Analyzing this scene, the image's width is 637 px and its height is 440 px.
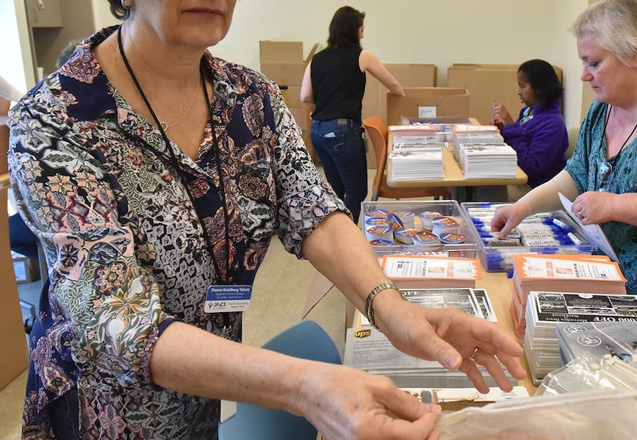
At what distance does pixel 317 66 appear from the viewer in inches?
148

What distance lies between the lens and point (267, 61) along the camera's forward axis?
18.5 feet

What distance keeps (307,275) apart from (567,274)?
8.60ft

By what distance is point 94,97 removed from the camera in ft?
3.02

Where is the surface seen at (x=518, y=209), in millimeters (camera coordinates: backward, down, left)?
(-1646, -30, -591)

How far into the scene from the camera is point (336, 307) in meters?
3.39

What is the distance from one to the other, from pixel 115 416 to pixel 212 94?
57 centimetres

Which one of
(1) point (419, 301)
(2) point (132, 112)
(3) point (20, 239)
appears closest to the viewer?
(2) point (132, 112)

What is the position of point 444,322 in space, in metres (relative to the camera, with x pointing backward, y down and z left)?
(-0.89, 0.16, -0.20)

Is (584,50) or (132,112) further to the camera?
(584,50)

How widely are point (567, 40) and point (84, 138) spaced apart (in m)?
5.34

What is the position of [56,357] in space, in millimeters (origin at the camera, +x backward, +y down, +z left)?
(-1020, 218, 415)

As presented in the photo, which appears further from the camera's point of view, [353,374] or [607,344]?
[607,344]

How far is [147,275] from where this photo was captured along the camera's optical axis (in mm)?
916

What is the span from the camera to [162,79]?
1.01m

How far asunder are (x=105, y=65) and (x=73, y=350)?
447 millimetres

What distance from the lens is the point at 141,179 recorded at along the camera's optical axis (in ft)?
3.06

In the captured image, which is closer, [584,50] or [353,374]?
[353,374]

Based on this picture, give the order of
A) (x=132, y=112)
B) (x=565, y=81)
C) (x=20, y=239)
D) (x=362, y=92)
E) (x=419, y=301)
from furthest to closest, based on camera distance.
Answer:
1. (x=565, y=81)
2. (x=362, y=92)
3. (x=20, y=239)
4. (x=419, y=301)
5. (x=132, y=112)

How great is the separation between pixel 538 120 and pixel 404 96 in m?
1.32

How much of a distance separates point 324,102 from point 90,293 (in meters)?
3.15

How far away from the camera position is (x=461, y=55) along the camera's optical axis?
5.91 m

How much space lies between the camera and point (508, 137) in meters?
3.46
